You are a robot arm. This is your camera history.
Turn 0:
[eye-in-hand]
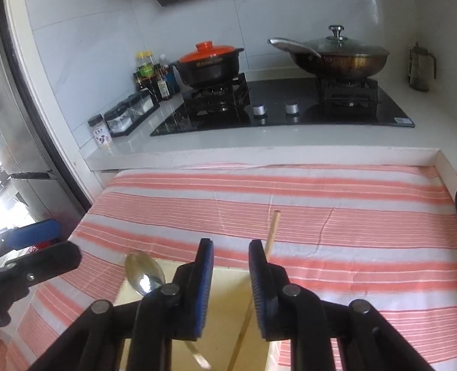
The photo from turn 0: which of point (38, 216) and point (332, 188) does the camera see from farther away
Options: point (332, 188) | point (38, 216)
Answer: point (38, 216)
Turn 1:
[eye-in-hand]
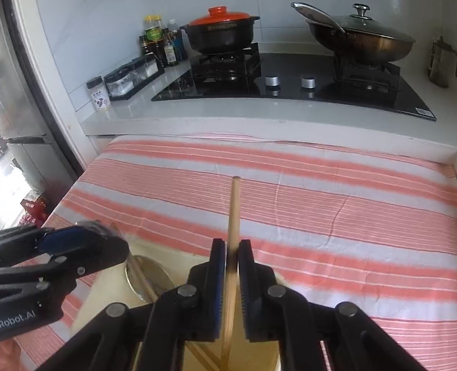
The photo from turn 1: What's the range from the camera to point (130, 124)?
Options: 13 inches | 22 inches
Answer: 22 inches
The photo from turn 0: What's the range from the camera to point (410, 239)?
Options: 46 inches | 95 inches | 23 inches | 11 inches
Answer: 11 inches
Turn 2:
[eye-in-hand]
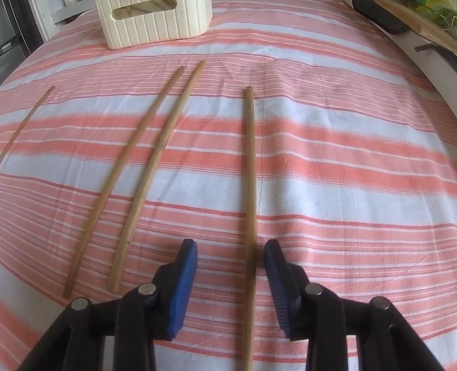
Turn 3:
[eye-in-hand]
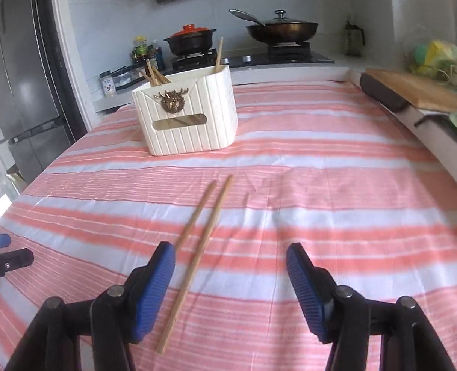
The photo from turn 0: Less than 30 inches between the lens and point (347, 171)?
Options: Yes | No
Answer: Yes
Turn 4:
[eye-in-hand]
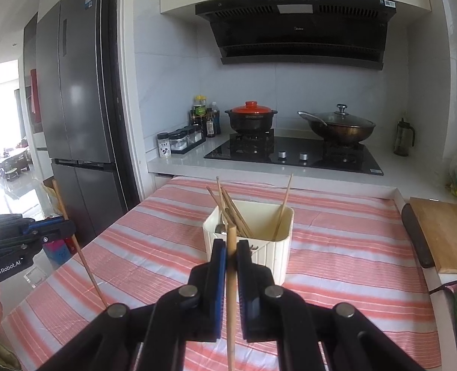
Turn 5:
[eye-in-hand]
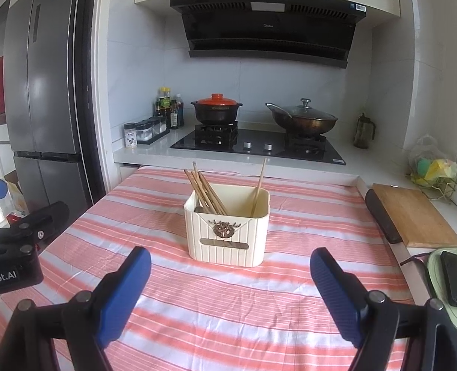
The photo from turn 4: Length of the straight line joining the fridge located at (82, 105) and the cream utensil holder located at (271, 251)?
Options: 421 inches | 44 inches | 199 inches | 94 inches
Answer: 44 inches
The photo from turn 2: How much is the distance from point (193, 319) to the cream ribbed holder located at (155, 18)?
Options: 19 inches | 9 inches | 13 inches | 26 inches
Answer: 13 inches
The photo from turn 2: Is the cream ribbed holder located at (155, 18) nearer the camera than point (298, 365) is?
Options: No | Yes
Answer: No
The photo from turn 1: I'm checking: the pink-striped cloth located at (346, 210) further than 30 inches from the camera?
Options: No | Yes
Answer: No
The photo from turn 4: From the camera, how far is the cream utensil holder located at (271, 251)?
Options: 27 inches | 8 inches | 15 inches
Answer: 15 inches
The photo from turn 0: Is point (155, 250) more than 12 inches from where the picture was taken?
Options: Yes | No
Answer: Yes
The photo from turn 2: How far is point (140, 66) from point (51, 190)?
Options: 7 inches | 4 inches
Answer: 7 inches
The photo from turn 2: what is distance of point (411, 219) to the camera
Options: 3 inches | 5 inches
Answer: 5 inches
